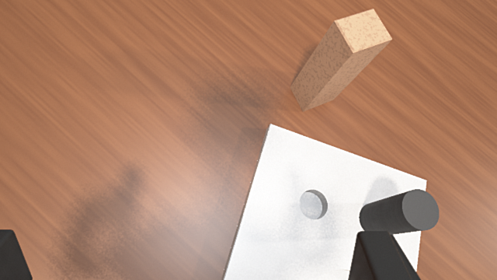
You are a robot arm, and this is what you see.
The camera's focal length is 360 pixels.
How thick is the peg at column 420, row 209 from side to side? 20 mm
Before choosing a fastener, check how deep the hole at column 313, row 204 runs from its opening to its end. 8 mm
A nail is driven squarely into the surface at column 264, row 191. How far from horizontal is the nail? 90 degrees
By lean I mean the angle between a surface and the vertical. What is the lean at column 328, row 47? 0 degrees
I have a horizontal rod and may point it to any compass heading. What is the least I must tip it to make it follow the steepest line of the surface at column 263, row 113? 0 degrees
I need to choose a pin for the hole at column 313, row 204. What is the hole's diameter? 17 mm
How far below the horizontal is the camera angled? 68 degrees
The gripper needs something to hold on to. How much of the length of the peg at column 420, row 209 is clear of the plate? 43 mm
